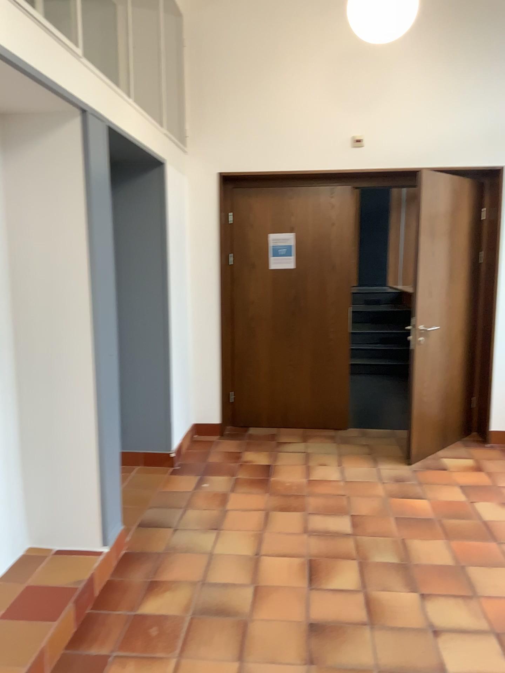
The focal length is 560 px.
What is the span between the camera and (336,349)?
191 inches

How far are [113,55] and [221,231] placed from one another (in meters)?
1.58

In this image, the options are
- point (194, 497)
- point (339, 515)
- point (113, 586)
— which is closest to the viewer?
point (113, 586)

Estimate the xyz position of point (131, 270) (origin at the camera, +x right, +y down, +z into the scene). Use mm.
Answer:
(-851, -414, 3971)

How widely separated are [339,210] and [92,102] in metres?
2.66

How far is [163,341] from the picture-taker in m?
4.03

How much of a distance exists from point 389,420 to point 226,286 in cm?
186

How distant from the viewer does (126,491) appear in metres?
3.58

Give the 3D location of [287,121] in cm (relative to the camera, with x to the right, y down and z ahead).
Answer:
(28, -164, 440)

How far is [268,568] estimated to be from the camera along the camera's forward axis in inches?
108

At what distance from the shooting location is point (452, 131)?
4.29 metres

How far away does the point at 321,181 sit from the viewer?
184 inches

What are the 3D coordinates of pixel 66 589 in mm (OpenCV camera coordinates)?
(-793, 1110, 2389)

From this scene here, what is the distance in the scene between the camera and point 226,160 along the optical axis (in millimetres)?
4469

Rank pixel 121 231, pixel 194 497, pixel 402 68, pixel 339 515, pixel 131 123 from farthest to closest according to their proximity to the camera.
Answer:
pixel 402 68, pixel 121 231, pixel 194 497, pixel 339 515, pixel 131 123

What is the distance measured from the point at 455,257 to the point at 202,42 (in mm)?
2576

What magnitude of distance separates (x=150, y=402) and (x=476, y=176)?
9.77ft

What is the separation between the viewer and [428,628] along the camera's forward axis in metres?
2.30

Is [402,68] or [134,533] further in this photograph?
[402,68]

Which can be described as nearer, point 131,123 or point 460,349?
point 131,123

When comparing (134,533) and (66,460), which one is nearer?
(66,460)

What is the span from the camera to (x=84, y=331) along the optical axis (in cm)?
259

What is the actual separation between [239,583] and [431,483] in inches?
67.6
